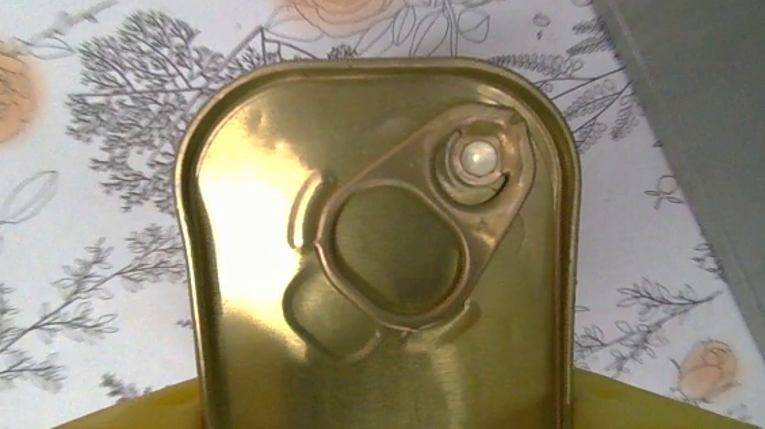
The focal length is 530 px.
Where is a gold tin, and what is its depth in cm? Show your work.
Location: (378, 210)
Edge pixels: (192, 293), (573, 293)
Apparent size = 573 - 192 = 381 px
Actual size ≈ 5.7 cm
Depth = focal length × actual size / apparent size = 530 × 5.7 / 381 = 7.9 cm
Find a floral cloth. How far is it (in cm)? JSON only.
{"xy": [111, 0], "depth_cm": 14.4}
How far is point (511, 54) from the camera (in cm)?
14.7
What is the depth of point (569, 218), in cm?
7.8
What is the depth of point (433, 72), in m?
0.07
